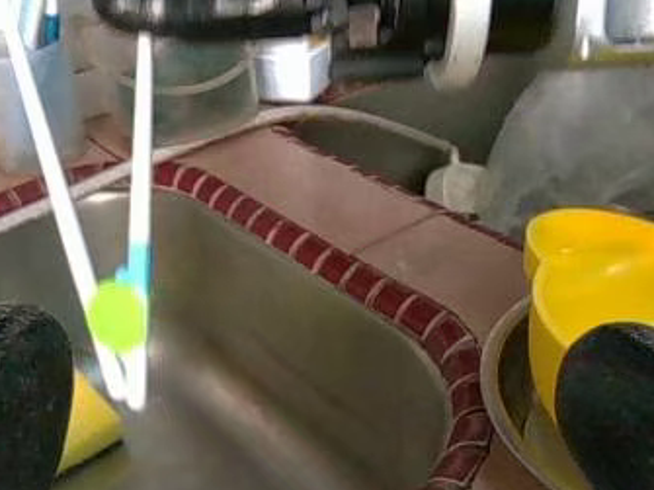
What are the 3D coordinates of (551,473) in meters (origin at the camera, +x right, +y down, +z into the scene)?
(0.070, 0.072, 0.250)

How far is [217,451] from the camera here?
0.497m

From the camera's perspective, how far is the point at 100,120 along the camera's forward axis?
1.707 ft

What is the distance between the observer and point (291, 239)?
0.428 m

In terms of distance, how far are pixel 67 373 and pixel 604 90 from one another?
2.213 feet

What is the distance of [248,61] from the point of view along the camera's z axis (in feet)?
1.697

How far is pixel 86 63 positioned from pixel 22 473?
0.440 meters

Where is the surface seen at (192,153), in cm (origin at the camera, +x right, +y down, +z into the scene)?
(-9.0, -6.1, 51.6)

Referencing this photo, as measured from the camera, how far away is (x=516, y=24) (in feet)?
0.837

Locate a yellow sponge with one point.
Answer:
[82,420]

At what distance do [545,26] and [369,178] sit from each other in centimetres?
22.5

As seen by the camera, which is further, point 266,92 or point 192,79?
point 266,92

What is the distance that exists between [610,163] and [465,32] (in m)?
0.475

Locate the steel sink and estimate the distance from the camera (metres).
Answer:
(276,412), 0.485 metres

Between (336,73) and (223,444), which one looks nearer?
(336,73)

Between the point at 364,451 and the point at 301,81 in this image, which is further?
the point at 301,81

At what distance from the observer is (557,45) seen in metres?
0.260

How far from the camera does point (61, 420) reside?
0.095 meters

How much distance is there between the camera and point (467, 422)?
309mm
